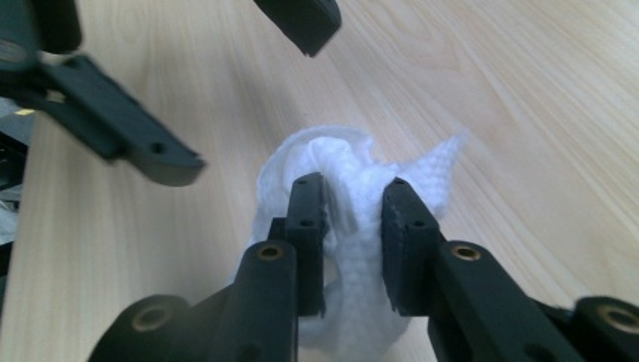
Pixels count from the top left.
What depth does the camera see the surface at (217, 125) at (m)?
0.189 m.
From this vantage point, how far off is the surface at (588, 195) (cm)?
14.4 cm.
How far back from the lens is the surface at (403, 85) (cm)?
18.9 cm.
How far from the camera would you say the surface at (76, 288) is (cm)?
14.9 cm.
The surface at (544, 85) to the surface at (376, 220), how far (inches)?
6.2 in.
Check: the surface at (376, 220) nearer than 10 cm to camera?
Yep.
